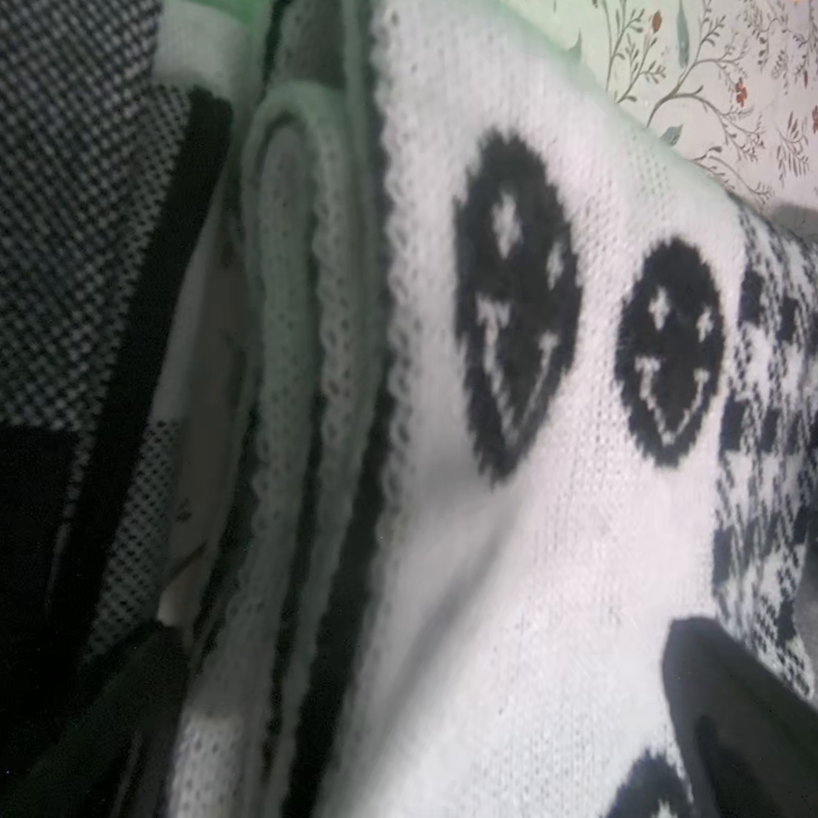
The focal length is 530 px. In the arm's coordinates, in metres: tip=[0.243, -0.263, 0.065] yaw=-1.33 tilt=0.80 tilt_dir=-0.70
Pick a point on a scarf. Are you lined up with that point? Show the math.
Scarf: at (480, 528)
Where the gripper would land if lowered straight down: (418, 643)
Error right in the image ≈ 0.014 m
Error up in the image ≈ 0.016 m
Image right, in the arm's axes = (cos(yaw), sin(yaw)) = (cos(-1.33), sin(-1.33)) = (0.238, -0.971)
Image up, in the arm's axes = (-sin(yaw), cos(yaw)) = (0.971, 0.238)
Move = error right * image right + error up * image up = 0.014 * (0.238, -0.971) + 0.016 * (0.971, 0.238) = (0.019, -0.010) m
Goal = tip + move = (0.243, -0.263) + (0.019, -0.010) = (0.262, -0.273) m
Length of the move = sqrt(0.019^2 + (-0.010)^2) = 0.021 m
Lined up (within 0.02 m)? 0.021 >= 0.02, so no
